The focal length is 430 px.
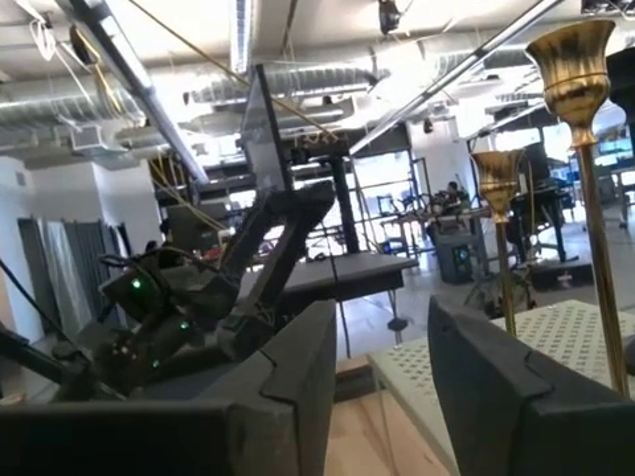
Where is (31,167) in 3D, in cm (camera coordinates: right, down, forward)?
(-337.9, -83.8, 525.4)

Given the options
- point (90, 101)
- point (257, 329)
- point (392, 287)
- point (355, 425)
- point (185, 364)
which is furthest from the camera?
point (90, 101)

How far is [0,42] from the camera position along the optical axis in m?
3.43

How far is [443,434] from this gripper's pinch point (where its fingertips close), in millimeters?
181

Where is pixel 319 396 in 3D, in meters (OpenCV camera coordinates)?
(0.000, 0.027, 0.073)

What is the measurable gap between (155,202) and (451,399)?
5.82m

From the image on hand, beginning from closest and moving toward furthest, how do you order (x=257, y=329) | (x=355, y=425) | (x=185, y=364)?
(x=355, y=425)
(x=257, y=329)
(x=185, y=364)

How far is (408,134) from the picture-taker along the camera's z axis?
5242 mm

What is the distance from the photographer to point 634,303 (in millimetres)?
2935

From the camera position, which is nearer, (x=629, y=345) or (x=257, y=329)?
(x=629, y=345)

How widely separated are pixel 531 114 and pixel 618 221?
168.1 cm

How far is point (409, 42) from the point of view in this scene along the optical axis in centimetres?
450.2

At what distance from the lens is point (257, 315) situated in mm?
659

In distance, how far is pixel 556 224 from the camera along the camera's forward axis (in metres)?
4.21

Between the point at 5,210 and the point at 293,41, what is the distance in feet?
12.08

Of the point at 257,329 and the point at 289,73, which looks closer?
the point at 257,329

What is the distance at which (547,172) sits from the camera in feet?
13.70

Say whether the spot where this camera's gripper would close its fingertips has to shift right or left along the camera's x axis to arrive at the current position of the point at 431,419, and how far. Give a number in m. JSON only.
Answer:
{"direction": "right", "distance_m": 0.056}

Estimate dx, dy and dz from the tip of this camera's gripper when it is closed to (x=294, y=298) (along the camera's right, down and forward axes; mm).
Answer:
(-68, 117, 867)

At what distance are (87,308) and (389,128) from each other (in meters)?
4.21

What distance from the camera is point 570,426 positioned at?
0.05m

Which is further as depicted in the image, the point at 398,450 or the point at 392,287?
the point at 392,287

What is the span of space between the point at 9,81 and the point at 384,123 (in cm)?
367.7

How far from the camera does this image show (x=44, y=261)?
5.08 metres

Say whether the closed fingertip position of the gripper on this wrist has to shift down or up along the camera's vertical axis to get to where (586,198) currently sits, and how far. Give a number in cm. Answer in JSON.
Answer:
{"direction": "up", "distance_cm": 3.5}

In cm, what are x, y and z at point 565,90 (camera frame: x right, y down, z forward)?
(10.1, -6.0, 16.8)

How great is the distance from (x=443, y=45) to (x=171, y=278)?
465.4cm
